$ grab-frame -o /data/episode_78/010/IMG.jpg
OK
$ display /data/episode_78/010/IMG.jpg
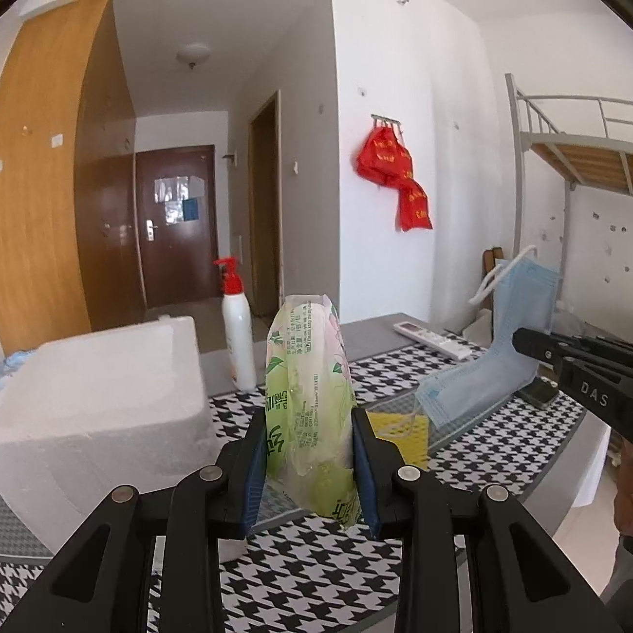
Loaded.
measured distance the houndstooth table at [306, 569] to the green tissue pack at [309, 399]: 19.1cm
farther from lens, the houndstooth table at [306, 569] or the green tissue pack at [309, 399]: the houndstooth table
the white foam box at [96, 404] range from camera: 14.0cm
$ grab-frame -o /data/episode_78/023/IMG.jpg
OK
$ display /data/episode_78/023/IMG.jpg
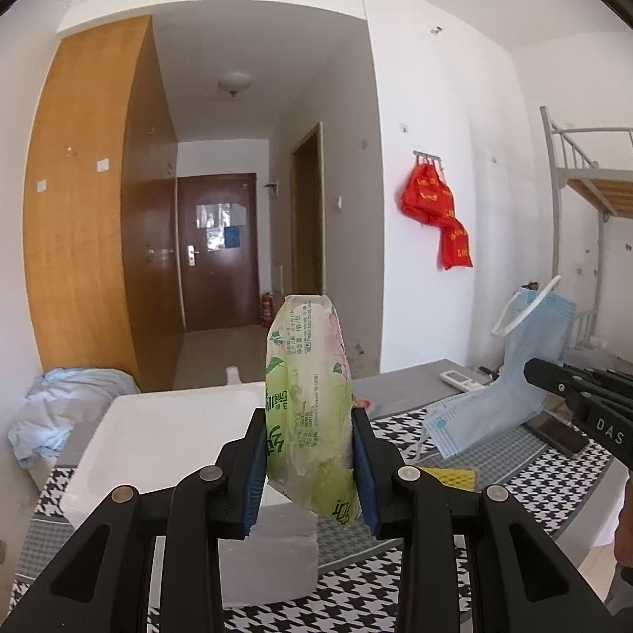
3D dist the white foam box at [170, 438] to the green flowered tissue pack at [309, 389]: 17.5cm
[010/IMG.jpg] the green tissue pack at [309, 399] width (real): 3.1cm
